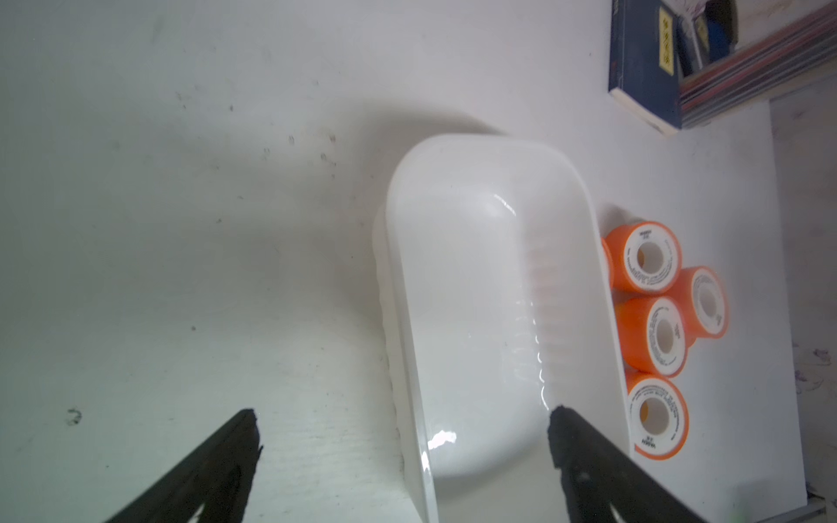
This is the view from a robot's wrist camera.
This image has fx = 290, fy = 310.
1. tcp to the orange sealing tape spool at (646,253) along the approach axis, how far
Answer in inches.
8.4 in
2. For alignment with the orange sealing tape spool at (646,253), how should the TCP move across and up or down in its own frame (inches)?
9.6 in to the right, 1.8 in down
